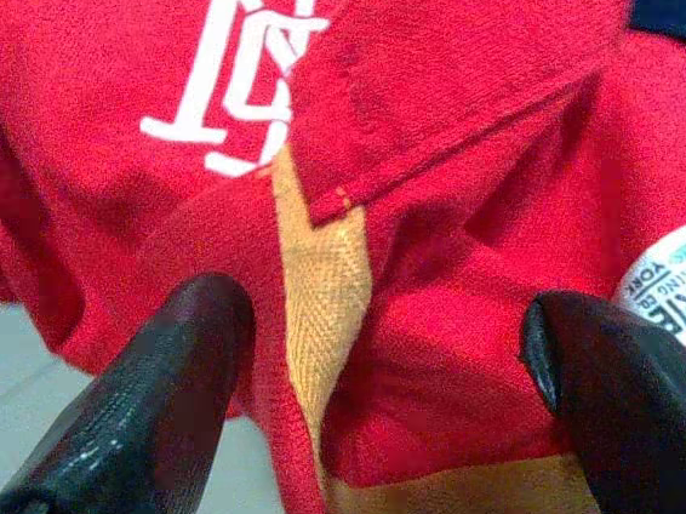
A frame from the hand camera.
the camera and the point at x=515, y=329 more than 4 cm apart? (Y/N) Y.
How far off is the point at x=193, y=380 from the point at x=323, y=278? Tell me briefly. About 3 cm, straight-line.
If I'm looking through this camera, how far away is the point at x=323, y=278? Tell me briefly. Depth: 9 cm.
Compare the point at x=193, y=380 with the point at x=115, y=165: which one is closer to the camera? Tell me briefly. The point at x=193, y=380, by the look of it.
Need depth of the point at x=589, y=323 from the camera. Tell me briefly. Its depth is about 8 cm.
